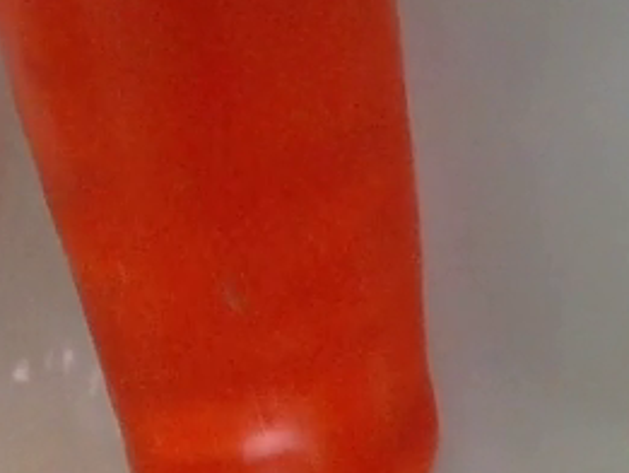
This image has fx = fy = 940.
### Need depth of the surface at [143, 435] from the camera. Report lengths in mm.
95

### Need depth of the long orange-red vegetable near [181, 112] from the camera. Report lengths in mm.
82

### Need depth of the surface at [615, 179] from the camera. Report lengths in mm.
107

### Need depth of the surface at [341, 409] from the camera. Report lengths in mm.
92

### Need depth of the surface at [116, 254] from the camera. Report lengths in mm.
87

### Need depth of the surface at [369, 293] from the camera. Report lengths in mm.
91

